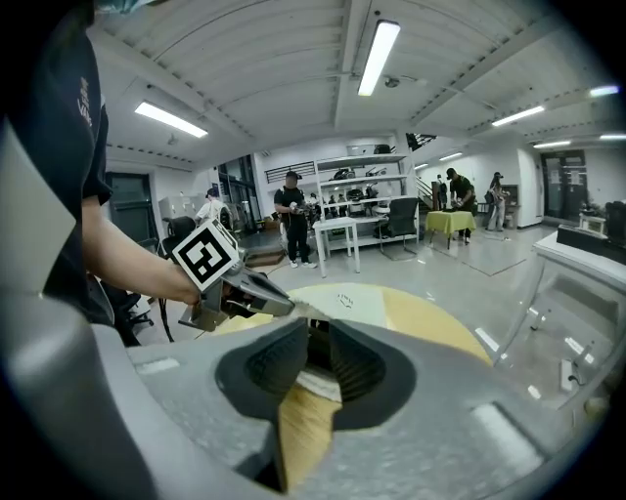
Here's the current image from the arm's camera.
pixel (x=404, y=228) z distance from camera:
223 cm
distance camera to pixel (x=404, y=253):
251 cm
pixel (x=296, y=140) distance from lens:
302 cm
front-most of pixel (x=235, y=156), pixel (x=221, y=121):
Pixel (x=221, y=121)
line length pixel (x=404, y=228) to pixel (x=235, y=156):
409 cm
